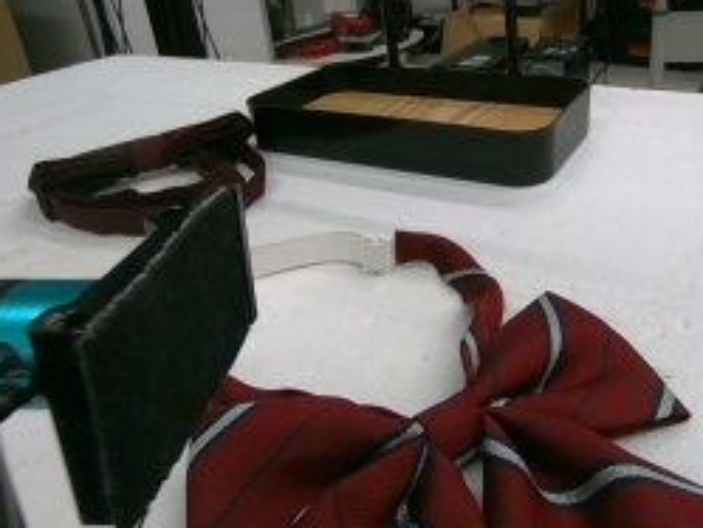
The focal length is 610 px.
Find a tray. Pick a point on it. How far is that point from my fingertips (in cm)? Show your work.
Where the fingertips would meet: pixel (496, 235), depth ≈ 11.2 cm
Tray: pixel (526, 111), depth ≈ 37.5 cm
Ahead = object depth - fingertip depth = 37.5 - 11.2 = 26.3 cm
Right of the fingertips ≈ 4.0 cm
Down from the fingertips ≈ -5.7 cm
Straight-line distance = √(ahead² + right² + down²) = √(26.3² + 4.0² + (-5.7)²) = 27.2 cm
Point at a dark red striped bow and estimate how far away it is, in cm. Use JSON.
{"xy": [306, 458], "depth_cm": 14.9}
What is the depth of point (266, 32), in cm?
267.2
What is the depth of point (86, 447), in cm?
6.1
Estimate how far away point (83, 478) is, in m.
0.062
